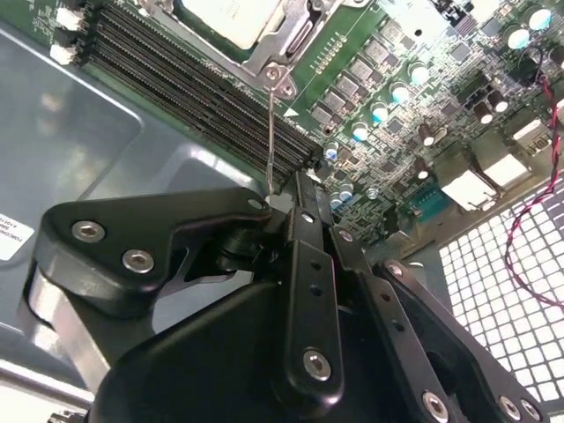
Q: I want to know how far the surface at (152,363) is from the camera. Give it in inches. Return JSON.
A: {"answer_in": 2.3}
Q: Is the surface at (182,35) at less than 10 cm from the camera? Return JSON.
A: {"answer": false}
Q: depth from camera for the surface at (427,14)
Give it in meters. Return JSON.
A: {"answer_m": 0.158}
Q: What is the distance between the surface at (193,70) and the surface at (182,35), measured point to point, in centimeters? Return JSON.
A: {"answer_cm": 1.8}
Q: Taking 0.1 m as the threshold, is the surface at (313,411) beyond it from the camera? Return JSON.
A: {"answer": false}
